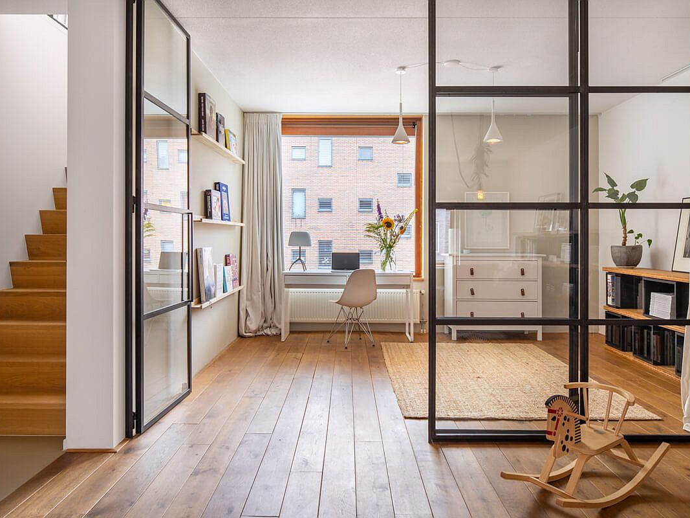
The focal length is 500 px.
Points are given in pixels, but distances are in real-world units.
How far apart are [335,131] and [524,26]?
11.9 feet

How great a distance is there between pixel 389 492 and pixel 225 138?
3.73 metres

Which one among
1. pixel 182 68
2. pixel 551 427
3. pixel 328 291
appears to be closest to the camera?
pixel 551 427

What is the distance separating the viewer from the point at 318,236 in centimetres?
626

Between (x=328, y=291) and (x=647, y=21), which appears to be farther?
(x=328, y=291)

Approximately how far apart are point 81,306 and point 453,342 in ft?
6.60

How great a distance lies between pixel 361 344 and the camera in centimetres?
541

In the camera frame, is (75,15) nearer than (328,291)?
Yes

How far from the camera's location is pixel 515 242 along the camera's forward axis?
2.81 m

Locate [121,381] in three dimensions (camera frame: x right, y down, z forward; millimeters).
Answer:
(-1199, 656, 2658)

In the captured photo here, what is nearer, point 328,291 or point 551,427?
point 551,427

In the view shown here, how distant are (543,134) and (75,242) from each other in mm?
2579

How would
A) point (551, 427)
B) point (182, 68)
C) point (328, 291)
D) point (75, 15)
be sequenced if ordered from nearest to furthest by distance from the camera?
point (551, 427), point (75, 15), point (182, 68), point (328, 291)

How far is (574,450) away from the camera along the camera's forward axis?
206cm

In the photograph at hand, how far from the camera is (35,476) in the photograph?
7.46ft

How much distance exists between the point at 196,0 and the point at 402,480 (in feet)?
9.91

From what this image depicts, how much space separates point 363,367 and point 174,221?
6.85ft

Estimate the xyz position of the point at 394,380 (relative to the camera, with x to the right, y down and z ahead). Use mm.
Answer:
(390, 952, 3953)

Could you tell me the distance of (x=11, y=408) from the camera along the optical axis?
2733 millimetres

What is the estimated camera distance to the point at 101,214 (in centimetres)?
257

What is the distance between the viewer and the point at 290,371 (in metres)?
4.20

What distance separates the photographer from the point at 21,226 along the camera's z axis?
149 inches

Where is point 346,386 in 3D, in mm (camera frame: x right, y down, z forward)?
(14, 961, 3781)
